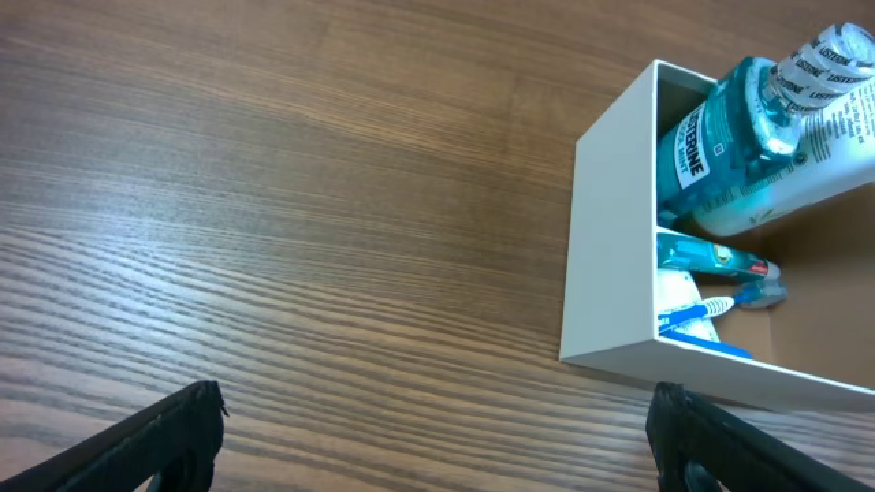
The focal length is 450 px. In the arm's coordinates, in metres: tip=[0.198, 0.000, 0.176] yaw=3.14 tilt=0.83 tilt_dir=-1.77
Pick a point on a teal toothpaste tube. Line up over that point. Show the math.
Teal toothpaste tube: pixel (685, 252)
Where the gripper would land: (369, 409)
Offset right in the image: about 0.215 m
Offset up in the image: about 0.107 m
Image right, in the arm's axes = (cos(yaw), sin(yaw)) = (cos(3.14), sin(3.14)) = (-1.000, 0.002)
Image up, in the arm's axes = (-sin(yaw), cos(yaw)) = (-0.002, -1.000)
Move = offset right * image right + offset up * image up = 0.215 * (-1.000, 0.002) + 0.107 * (-0.002, -1.000) = (-0.215, -0.107) m
Target = tip + move = (0.198, 0.000) + (-0.215, -0.107) = (-0.017, -0.107) m
Distance to move = sqrt((-0.215)^2 + (-0.107)^2) = 0.240 m
Lined up already (within 0.02 m)? 0.240 >= 0.02, so no
